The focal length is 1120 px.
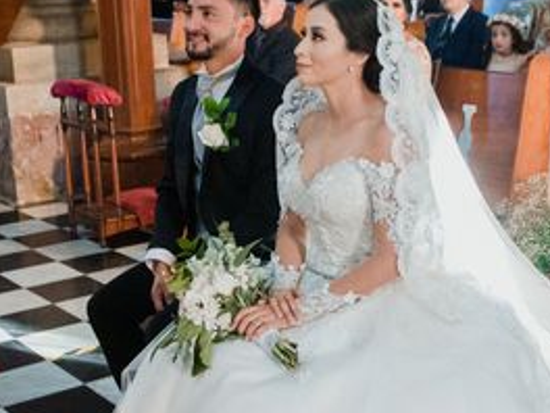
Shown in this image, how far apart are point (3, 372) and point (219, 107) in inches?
74.1

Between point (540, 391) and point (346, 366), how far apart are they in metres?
0.62

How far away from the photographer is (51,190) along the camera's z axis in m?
7.89

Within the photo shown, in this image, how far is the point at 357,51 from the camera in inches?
127

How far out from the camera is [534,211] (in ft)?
19.9

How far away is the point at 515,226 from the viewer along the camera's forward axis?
6030 millimetres

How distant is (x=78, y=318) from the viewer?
5518 millimetres

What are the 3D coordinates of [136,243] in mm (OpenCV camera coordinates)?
(-843, 222, 6826)

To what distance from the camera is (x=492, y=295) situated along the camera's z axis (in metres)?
3.36

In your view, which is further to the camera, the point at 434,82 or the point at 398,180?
the point at 434,82

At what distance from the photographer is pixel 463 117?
6617 mm

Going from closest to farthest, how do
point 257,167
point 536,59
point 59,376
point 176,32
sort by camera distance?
point 257,167
point 59,376
point 536,59
point 176,32

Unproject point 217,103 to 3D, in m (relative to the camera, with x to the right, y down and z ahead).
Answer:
(-0.19, -0.33, 3.65)

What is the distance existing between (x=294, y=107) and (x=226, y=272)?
654mm

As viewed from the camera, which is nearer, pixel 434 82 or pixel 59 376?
pixel 59 376

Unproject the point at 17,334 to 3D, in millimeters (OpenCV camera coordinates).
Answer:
(-1218, 606, 5304)

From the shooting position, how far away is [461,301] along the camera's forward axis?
3180 mm

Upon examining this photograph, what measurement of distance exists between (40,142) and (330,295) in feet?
16.4

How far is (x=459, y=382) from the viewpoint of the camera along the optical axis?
9.42 feet

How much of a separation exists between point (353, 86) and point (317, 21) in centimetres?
22

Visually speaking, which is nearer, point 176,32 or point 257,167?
point 257,167

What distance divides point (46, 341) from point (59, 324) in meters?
0.23

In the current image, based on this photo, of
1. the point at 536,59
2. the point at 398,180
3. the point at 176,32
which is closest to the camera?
the point at 398,180
